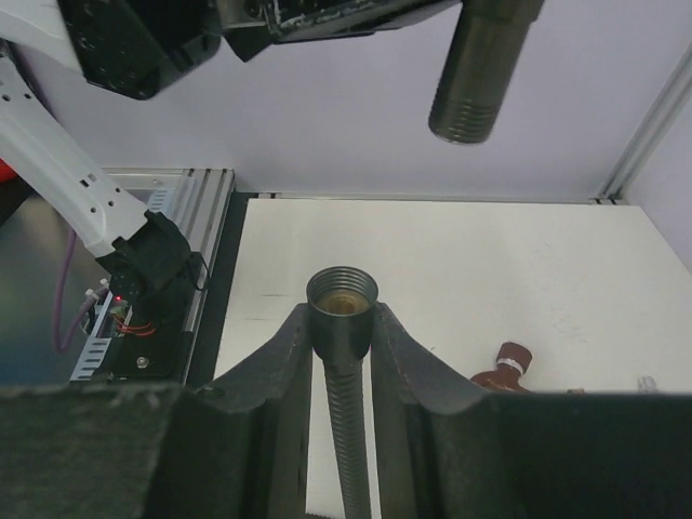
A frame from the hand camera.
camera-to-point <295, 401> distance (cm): 9
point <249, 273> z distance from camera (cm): 61
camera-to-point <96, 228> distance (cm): 41
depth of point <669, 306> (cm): 60
